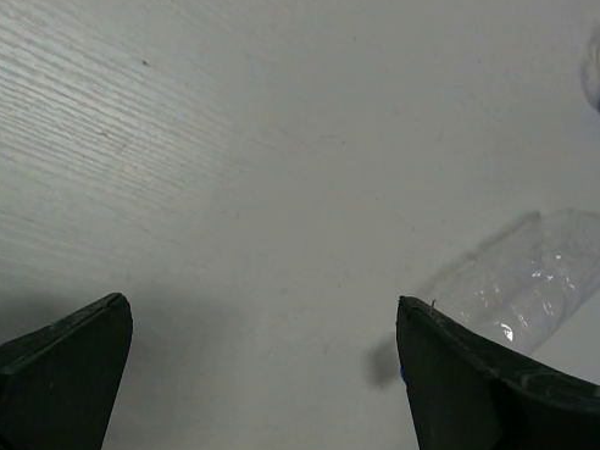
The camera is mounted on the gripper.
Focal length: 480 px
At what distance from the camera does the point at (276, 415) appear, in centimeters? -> Maybe 24.9cm.
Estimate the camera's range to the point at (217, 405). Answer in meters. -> Depth: 0.226m.
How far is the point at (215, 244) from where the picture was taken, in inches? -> Roughly 8.6in.
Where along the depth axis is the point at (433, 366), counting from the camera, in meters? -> About 0.112m.
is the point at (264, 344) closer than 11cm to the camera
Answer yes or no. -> No.
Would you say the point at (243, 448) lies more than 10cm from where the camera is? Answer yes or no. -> Yes.
